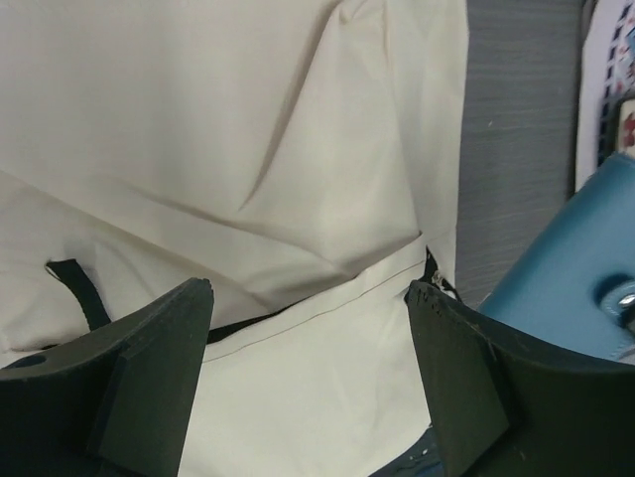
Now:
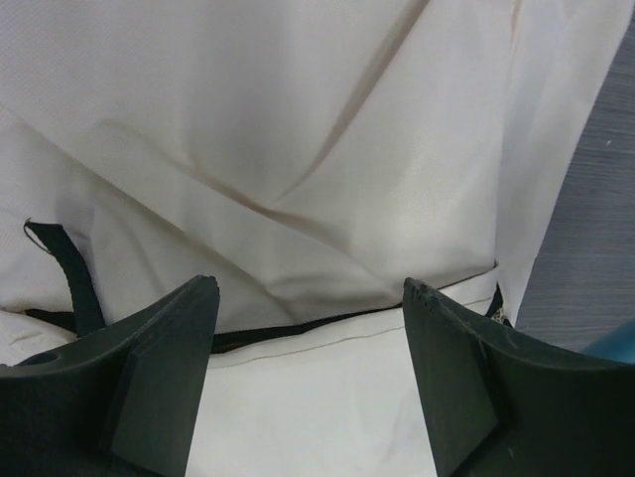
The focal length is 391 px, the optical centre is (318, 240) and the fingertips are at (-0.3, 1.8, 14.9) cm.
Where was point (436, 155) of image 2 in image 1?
[351, 157]
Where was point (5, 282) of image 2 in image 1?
[22, 326]
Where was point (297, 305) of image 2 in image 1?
[269, 296]
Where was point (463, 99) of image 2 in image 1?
[362, 112]
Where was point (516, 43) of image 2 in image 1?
[391, 64]
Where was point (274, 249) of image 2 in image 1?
[243, 253]
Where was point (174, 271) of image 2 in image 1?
[166, 285]
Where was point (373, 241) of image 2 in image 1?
[319, 233]
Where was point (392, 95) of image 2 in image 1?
[307, 117]
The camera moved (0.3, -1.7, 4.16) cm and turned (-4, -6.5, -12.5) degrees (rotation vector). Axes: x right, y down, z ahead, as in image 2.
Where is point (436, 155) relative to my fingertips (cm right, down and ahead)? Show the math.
In image 1: (351, 157)
Lens distortion: small
Corrected for the turn = (351, 157) rotated by (4, 6.5, 12.5) degrees = (418, 141)
Shift in x = 418 - 436 = -18 px
Pixels from centre = 418 - 318 = 100 px
Depth = (focal length · move right - pixels from centre · move ahead) / shift = (391 · 0.3 - 100 · 4.16) / (-18) = (117.3 - 416) / (-18) = -298.7 / (-18) = 16.6 cm
Right of the camera = (x - centre x) · depth / focal length = (436 - 318) · 16.6 / 391 = 5.0 cm
Down from the camera = (y - centre y) · depth / focal length = (155 - 240) · 16.6 / 391 = -3.6 cm
From the fingertips = (right, down, depth) - fingertips = (5.0, -3.6, 16.6) - (-0.3, 1.8, 14.9) = (5.3, -5.4, 1.7) cm
Between the fingers? no
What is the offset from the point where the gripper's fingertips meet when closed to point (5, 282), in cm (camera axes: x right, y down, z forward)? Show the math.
In image 1: (22, 326)
Lens distortion: small
Corrected for the turn = (22, 326) rotated by (4, 6.5, 12.5) degrees = (80, 237)
Shift in x = 80 - 5 = 75 px
Pixels from centre = 80 - 318 = -238 px
Depth = (focal length · move right - pixels from centre · move ahead) / shift = (391 · 0.3 - (-238) · 4.16) / 75 = (117.3 - (-990.08)) / 75 = 1107.38 / 75 = 14.8 cm
Right of the camera ≈ -12.0 cm
Down from the camera ≈ 1.6 cm
From the fingertips = (right, down, depth) - fingertips = (-12.0, 1.6, 14.8) - (-0.3, 1.8, 14.9) = (-11.7, -0.2, -0.1) cm
Between the fingers? no
